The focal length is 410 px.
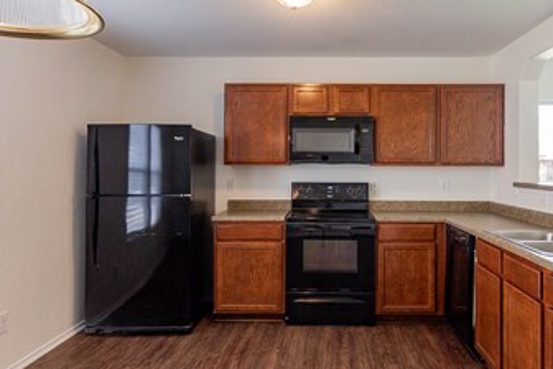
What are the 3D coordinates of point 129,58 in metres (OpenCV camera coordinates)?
(-1.42, -1.26, 4.21)

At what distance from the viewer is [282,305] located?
3538 millimetres

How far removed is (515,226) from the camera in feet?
9.55

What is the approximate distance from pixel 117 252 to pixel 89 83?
4.76 feet

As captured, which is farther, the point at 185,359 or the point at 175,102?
the point at 175,102

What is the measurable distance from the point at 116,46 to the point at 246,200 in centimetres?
184

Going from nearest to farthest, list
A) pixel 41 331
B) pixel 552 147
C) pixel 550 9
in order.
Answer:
pixel 550 9
pixel 41 331
pixel 552 147

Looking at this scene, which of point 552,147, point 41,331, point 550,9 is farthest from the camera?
point 552,147

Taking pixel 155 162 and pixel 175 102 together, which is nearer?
pixel 155 162

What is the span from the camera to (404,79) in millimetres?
3906

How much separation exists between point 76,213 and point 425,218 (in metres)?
2.90

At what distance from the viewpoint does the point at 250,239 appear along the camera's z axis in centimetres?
358

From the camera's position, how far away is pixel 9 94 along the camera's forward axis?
279cm

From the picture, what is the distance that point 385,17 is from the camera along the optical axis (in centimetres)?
282

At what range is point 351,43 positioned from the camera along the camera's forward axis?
3505 mm

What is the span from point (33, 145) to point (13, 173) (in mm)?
253

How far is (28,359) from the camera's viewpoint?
304 cm

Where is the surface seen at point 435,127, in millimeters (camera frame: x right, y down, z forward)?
(1502, -536, 3635)

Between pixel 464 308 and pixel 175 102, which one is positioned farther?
pixel 175 102

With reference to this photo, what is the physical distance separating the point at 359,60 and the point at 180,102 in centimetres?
184

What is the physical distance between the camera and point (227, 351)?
307 cm

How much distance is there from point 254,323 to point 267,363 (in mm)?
732

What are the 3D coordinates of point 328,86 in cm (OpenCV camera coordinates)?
(51, -92, 372)
